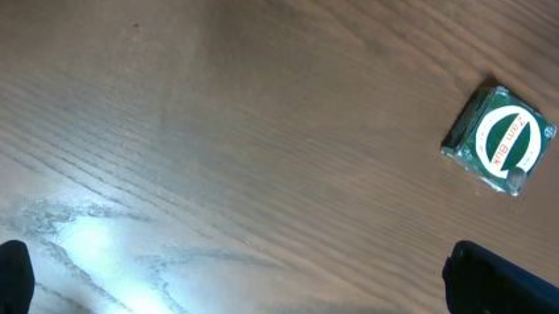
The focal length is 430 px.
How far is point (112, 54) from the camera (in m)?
0.31
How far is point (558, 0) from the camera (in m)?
0.36
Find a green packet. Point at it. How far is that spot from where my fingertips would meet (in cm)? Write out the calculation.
Where the fingertips would meet: pixel (230, 268), depth ~ 9.5 cm
Green packet: pixel (500, 136), depth ~ 32.6 cm
Ahead = object depth - fingertip depth = 32.6 - 9.5 = 23.1 cm
Right of the fingertips ~ 20.5 cm
Down from the fingertips ~ -1.8 cm
Total distance = sqrt(ahead**2 + right**2 + down**2) = sqrt(23.1**2 + 20.5**2 + (-1.8)**2) = 30.9 cm
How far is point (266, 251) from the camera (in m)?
0.33
